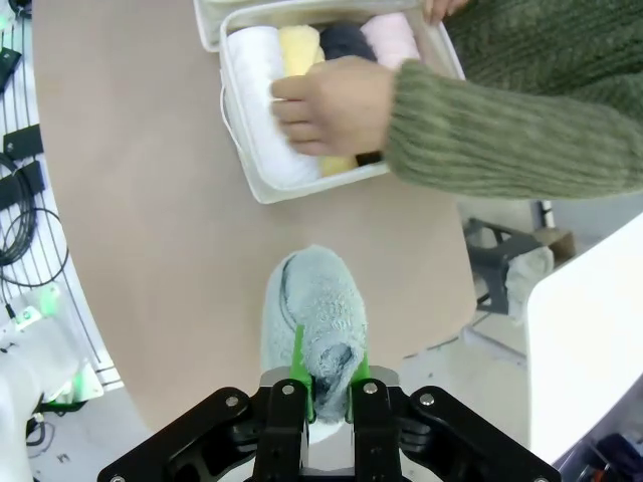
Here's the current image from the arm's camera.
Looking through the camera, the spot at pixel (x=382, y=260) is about 0.56 metres away.
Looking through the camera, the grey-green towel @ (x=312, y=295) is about 0.15 metres away.
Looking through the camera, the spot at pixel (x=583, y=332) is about 0.75 metres away.
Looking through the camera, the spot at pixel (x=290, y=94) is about 0.34 metres away.
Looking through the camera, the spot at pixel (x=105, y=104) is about 0.43 metres away.
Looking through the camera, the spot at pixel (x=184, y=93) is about 0.46 metres away.
